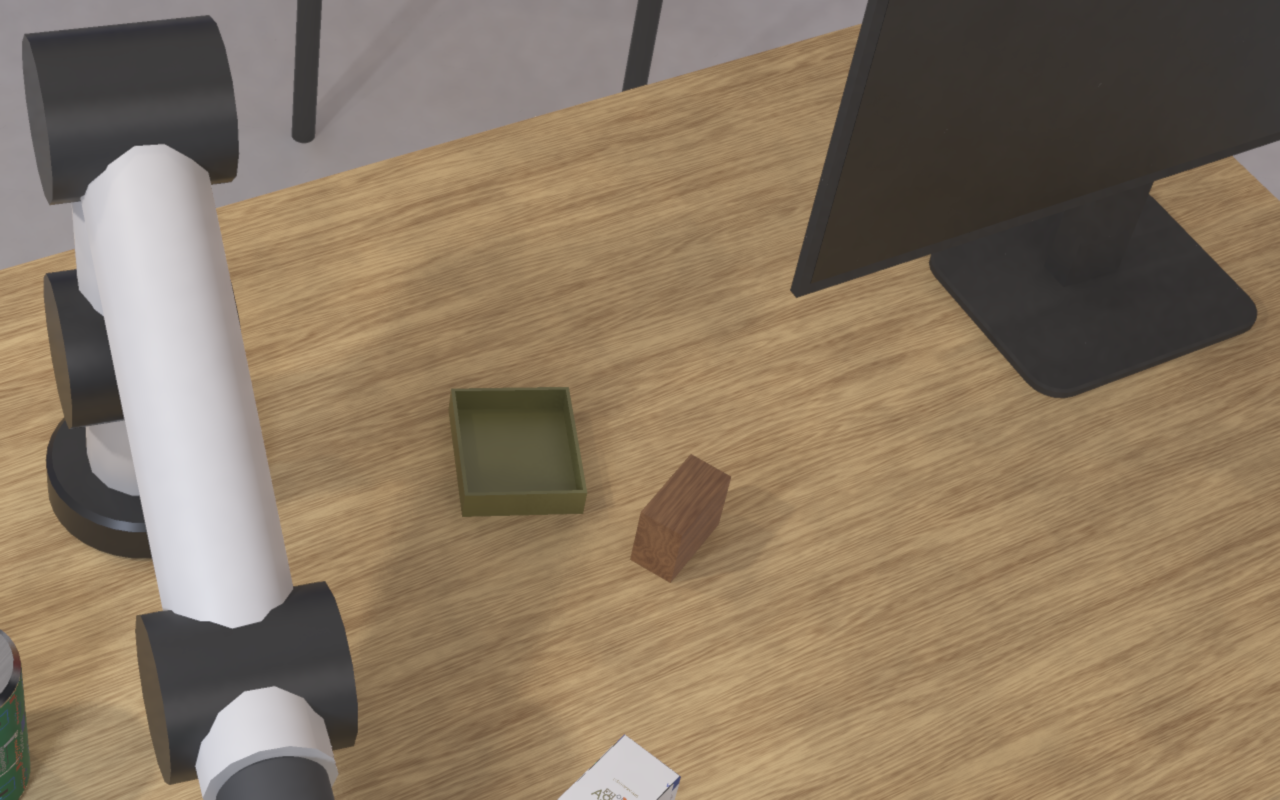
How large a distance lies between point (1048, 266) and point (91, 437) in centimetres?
74.4

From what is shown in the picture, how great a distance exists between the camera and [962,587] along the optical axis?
1560 millimetres

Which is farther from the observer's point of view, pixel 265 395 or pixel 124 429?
pixel 265 395

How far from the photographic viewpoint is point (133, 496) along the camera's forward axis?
4.811 feet

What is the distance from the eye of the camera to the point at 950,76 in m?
1.471

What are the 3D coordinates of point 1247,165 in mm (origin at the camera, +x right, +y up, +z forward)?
(781, 301, 2961)

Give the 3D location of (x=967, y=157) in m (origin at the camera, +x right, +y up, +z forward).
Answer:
(0.220, 0.163, 1.548)

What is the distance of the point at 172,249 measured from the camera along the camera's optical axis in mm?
1273

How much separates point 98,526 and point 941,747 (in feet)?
1.812

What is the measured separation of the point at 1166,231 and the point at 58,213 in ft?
4.342

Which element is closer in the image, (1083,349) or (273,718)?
(273,718)

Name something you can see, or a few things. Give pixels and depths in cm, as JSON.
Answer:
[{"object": "block", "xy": [680, 518], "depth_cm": 149.9}, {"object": "monitor", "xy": [1039, 144], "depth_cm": 158.3}]

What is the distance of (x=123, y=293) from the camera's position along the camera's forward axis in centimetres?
127.4

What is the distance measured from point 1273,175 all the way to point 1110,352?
4.399 ft

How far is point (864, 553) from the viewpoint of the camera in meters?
1.568

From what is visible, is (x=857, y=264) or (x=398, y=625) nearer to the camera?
(x=398, y=625)

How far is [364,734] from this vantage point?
1412mm

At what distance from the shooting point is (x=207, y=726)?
4.060 ft
